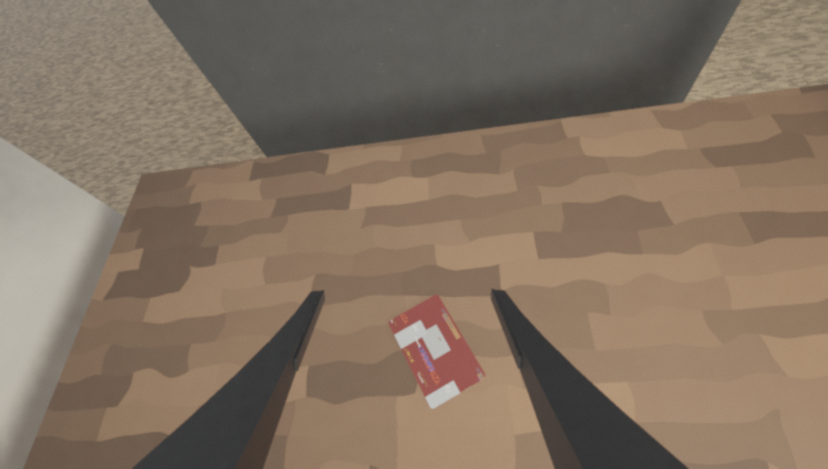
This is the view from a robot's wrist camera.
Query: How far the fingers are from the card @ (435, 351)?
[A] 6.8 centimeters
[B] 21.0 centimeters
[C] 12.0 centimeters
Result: [B] 21.0 centimeters
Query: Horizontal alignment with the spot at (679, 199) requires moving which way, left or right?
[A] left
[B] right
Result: [B] right
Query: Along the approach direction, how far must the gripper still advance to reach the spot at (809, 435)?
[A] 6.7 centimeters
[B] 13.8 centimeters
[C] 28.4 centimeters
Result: [A] 6.7 centimeters
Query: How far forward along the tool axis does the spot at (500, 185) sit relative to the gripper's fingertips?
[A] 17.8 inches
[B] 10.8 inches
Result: [B] 10.8 inches
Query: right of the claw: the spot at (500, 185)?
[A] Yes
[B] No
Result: [A] Yes
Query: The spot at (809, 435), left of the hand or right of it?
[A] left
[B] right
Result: [B] right
